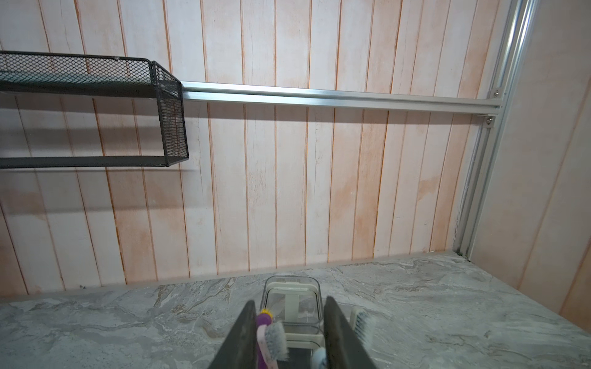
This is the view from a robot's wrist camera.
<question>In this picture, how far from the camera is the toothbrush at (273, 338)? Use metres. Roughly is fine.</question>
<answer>Roughly 0.13m.</answer>
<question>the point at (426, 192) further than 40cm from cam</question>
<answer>Yes.</answer>
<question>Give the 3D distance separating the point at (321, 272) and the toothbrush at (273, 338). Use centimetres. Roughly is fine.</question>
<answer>Roughly 38cm.</answer>
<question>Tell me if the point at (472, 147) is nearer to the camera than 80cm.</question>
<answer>Yes.</answer>
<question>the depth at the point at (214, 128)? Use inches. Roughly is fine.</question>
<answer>Roughly 17in.</answer>
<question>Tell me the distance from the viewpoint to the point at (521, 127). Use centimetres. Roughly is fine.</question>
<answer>Roughly 48cm.</answer>
